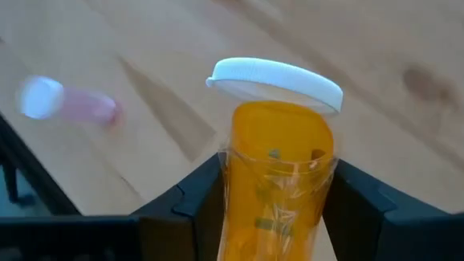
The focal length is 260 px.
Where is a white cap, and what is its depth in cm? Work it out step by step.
Position in the image: (42, 89)
Opposite edges: (21, 93), (62, 102)
Span in the image = √((62 − 21)² + (102 − 93)²) = 42 px
Real span ≈ 2.7 cm
Depth = focal length × real span ÷ span in the image = 260 × 2.7 ÷ 42 = 16.7 cm
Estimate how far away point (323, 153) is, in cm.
9.0
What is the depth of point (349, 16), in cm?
18.7
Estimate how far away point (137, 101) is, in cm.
22.0
